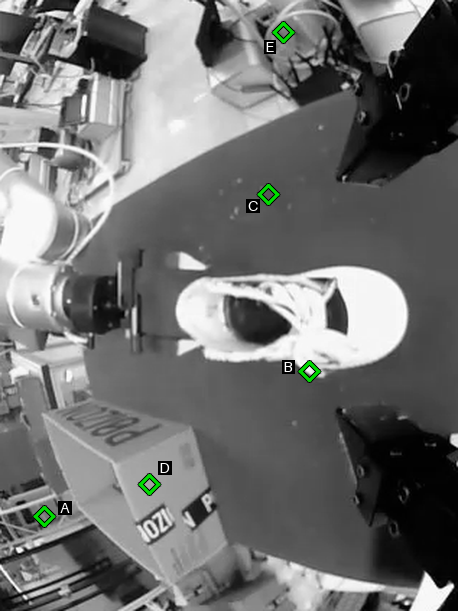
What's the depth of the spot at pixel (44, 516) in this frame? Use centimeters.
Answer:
264.7
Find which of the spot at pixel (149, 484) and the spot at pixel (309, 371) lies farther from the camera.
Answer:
spot at pixel (149, 484)
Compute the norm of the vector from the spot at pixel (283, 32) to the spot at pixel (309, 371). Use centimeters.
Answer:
106.2
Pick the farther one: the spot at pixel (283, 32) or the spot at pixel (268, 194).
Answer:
spot at pixel (283, 32)
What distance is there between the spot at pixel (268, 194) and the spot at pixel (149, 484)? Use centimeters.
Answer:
43.5
